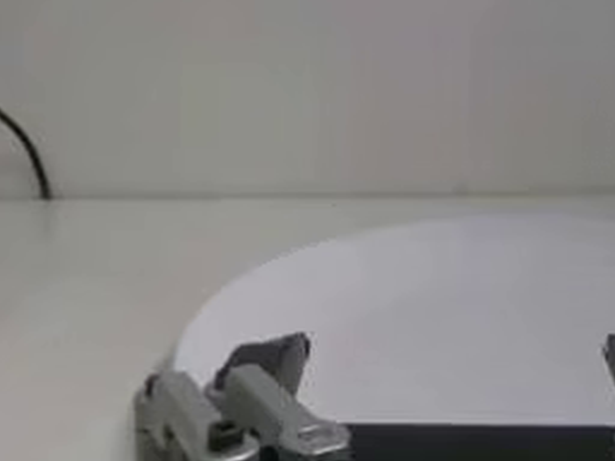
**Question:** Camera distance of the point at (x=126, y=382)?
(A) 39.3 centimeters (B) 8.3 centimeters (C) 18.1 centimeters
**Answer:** A

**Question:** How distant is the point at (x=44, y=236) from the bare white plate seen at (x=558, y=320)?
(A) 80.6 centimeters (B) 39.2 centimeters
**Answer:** B

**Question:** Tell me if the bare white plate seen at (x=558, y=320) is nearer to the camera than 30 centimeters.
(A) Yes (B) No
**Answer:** B

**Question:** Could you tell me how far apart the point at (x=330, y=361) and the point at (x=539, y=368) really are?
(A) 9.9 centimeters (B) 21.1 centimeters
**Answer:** A

